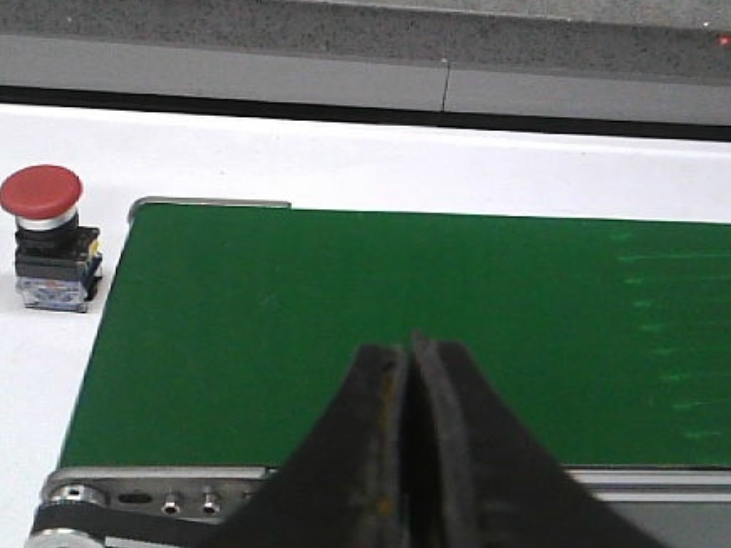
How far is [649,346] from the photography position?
370 millimetres

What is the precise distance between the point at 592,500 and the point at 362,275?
1.041ft

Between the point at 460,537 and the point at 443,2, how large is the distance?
1.682 feet

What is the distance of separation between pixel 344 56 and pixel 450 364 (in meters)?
0.48

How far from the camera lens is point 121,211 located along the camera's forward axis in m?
0.52

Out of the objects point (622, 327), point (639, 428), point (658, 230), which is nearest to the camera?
point (639, 428)

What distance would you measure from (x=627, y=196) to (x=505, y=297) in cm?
21.4

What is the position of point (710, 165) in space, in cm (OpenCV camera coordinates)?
(25.2, -7.9, 58.9)

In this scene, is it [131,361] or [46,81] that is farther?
[46,81]

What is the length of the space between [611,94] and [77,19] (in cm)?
37.5

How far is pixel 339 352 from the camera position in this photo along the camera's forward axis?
359 millimetres

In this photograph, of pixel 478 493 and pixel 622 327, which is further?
pixel 622 327

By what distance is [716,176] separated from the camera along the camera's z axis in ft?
1.89

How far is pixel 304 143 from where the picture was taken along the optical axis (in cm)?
57.9

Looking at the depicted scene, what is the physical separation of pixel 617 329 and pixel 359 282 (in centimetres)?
12.1

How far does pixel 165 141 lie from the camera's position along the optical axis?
1.872 feet

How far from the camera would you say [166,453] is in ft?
1.05

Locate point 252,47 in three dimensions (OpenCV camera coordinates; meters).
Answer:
(-0.078, -0.156, 0.560)

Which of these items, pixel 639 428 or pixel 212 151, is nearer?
pixel 639 428

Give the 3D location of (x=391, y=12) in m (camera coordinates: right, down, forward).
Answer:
(0.017, -0.174, 0.535)

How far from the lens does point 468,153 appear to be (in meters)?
0.58

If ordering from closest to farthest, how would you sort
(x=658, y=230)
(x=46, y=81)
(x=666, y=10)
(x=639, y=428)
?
(x=639, y=428) < (x=658, y=230) < (x=666, y=10) < (x=46, y=81)

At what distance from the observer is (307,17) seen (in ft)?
1.77
